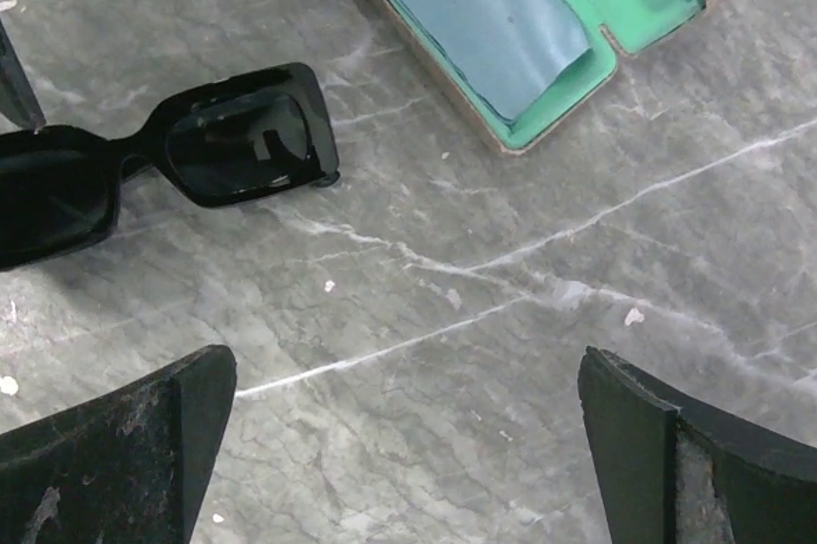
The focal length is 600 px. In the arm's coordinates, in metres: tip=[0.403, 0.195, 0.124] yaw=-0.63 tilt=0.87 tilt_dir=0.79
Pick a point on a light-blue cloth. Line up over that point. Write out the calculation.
Light-blue cloth: pixel (485, 4)
Going straight down, the gripper lands at: (372, 327)
Offset right in the image ≈ 0.046 m
Offset up in the image ≈ 0.137 m
Image right, in the arm's axes = (cos(yaw), sin(yaw)) = (cos(-0.63), sin(-0.63)) = (0.808, -0.589)
Image up, in the arm's axes = (-sin(yaw), cos(yaw)) = (0.589, 0.808)
Move = offset right × image right + offset up × image up = 0.046 × (0.808, -0.589) + 0.137 × (0.589, 0.808) = (0.118, 0.084) m
Goal = tip + move = (0.403, 0.195) + (0.118, 0.084) = (0.521, 0.279) m
Length of the move = √(0.118² + 0.084²) = 0.145 m
Already lined up (within 0.02 m)? 0.145 ≥ 0.02, so no
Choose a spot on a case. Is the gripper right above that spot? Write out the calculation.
Case: pixel (619, 6)
Going straight down, the gripper lands at: (372, 327)
Offset right in the image ≈ 0.099 m
Offset up in the image ≈ 0.133 m
Image right, in the arm's axes = (cos(yaw), sin(yaw)) = (cos(-0.63), sin(-0.63)) = (0.808, -0.589)
Image up, in the arm's axes = (-sin(yaw), cos(yaw)) = (0.589, 0.808)
Move = offset right × image right + offset up × image up = 0.099 × (0.808, -0.589) + 0.133 × (0.589, 0.808) = (0.158, 0.049) m
Goal = tip + move = (0.403, 0.195) + (0.158, 0.049) = (0.561, 0.244) m
Length of the move = √(0.158² + 0.049²) = 0.165 m
Lined up (within 0.02 m)? 0.165 ≥ 0.02, so no
